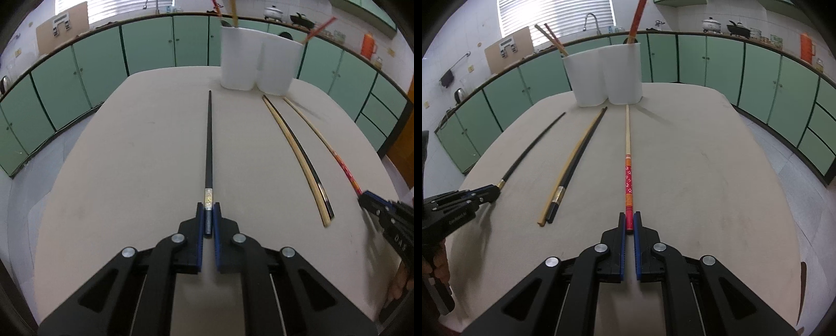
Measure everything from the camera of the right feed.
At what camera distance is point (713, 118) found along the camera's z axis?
224 mm

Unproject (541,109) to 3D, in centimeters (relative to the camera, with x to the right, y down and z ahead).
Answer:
(-25.3, -19.2, 37.8)

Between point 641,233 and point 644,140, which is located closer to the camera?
point 641,233

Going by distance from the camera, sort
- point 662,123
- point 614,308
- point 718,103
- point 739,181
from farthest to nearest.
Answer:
point 718,103
point 662,123
point 739,181
point 614,308

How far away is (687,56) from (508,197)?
212.8 centimetres

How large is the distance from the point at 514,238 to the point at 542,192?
0.06 metres

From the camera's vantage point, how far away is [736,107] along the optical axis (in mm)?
1231

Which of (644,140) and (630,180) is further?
(644,140)

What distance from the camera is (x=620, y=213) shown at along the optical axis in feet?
0.42

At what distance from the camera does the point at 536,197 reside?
15.7cm

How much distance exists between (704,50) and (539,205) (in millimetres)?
1943

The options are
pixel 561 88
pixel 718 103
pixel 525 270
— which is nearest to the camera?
pixel 525 270

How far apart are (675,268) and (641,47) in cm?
194.3

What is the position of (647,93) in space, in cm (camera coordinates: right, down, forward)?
(4.1, -18.5, 32.2)

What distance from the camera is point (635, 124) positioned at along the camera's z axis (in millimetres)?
230

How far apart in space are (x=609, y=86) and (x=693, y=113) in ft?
0.54

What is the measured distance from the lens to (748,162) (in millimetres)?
151

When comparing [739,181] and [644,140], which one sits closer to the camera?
[739,181]

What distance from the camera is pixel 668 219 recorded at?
123mm

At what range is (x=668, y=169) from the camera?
16.1 centimetres

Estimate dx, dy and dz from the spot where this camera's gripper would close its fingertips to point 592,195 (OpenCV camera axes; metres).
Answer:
(-0.037, -0.018, 0.022)

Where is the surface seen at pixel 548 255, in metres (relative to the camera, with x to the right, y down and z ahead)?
(-0.069, 0.068, 0.111)

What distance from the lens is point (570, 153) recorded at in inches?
8.01

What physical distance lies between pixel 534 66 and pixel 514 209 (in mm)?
1575

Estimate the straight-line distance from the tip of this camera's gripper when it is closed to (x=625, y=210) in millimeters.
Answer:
11

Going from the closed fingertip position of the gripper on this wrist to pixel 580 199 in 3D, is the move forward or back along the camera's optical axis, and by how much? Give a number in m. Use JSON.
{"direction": "forward", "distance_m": 0.020}

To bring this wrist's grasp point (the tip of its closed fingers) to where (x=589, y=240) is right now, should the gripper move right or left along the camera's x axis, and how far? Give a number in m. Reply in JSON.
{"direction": "left", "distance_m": 0.033}
